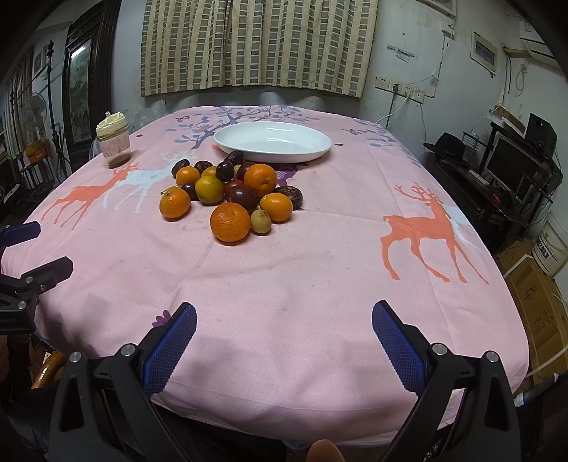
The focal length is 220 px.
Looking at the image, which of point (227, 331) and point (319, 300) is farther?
point (319, 300)

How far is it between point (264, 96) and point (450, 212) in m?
1.211

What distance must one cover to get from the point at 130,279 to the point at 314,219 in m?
0.220

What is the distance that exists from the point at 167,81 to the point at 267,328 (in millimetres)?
1501

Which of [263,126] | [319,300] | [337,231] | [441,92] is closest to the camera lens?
[319,300]

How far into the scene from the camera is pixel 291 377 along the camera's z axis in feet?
0.413

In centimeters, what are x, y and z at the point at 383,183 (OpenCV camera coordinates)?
(18.1, -10.9, 36.5)

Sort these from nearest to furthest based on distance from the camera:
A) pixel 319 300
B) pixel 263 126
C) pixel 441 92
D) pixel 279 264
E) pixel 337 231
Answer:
pixel 319 300 < pixel 279 264 < pixel 337 231 < pixel 263 126 < pixel 441 92

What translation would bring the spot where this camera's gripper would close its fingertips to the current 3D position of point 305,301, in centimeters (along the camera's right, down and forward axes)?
(1.5, 1.3, 4.6)

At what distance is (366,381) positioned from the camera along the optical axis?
0.408ft

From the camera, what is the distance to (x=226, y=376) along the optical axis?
4.83 inches

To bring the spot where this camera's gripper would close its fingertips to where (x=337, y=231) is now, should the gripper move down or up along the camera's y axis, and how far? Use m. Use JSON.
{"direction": "up", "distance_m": 0.050}

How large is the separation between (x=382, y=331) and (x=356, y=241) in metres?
0.160

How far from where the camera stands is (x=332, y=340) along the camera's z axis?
5.85 inches

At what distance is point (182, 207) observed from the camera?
0.248 meters

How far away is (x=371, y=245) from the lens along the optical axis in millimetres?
241

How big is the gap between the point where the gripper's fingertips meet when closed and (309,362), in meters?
0.050

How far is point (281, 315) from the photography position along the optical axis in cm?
16.2

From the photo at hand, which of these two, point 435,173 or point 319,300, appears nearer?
point 319,300

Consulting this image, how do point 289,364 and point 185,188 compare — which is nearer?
point 289,364

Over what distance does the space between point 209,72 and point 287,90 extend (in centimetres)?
47.1

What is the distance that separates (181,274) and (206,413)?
0.124 metres

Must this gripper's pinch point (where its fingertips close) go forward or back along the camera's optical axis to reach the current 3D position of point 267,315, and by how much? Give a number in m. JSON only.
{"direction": "forward", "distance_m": 0.031}

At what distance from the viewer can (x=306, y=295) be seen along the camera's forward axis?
180mm

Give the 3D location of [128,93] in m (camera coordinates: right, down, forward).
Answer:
(-1.181, -1.113, 1.031)

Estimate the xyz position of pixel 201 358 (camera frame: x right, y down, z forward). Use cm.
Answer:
(-5.8, 8.1, 12.9)

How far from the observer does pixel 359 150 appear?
482 mm
